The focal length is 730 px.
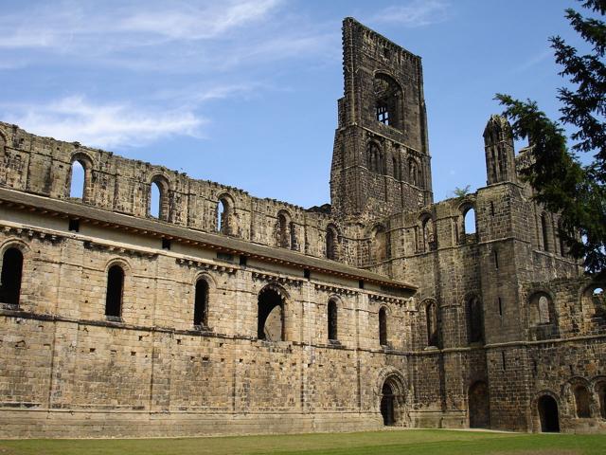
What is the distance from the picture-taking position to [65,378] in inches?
1024

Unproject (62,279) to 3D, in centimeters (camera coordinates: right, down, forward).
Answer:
(-885, 189, 2672)

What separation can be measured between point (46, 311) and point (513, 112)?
18234 mm

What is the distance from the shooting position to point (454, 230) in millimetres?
39969

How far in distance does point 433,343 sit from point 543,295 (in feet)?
23.0

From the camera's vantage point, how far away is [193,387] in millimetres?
29625

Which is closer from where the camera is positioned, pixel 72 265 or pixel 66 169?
pixel 72 265

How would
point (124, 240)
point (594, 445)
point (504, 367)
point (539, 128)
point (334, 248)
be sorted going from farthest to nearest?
1. point (334, 248)
2. point (504, 367)
3. point (124, 240)
4. point (594, 445)
5. point (539, 128)

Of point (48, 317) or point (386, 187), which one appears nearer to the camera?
point (48, 317)

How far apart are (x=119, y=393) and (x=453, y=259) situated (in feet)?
65.1

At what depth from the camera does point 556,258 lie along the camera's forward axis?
39844 mm

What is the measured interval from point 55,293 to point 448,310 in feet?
69.3

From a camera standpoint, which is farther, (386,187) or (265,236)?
(386,187)

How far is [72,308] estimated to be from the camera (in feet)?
87.7

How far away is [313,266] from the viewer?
35.6 meters

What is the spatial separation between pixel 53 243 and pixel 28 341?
3.73 m

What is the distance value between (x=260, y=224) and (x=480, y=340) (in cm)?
1315

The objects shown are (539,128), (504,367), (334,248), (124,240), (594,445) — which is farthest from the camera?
(334,248)

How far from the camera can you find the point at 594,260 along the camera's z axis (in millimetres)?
14828

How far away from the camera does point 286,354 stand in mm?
33750

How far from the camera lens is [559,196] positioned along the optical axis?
586 inches

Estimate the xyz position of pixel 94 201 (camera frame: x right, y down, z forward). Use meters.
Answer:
(-9.50, -1.19, 33.12)

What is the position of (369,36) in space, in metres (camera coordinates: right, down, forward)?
(4.57, -13.07, 49.88)
